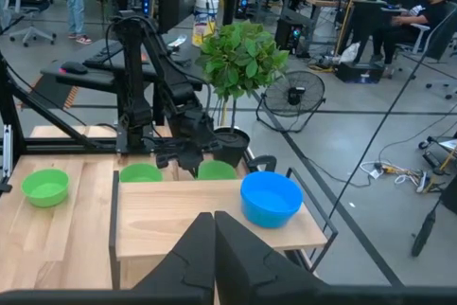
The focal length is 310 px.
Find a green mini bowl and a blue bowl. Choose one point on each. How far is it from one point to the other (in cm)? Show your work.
Green mini bowl: pixel (216, 170), depth ≈ 82.3 cm
Blue bowl: pixel (270, 192), depth ≈ 63.1 cm
Gap in the image plane ≈ 10.3 cm
Depth gap = 82.3 - 63.1 = 19.2 cm
Distance = √(gap in the image plane² + depth gap²) = √(10.3² + 19.2²) = 21.8 cm
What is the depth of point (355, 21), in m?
4.126
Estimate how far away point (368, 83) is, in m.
4.129
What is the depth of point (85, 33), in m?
4.495
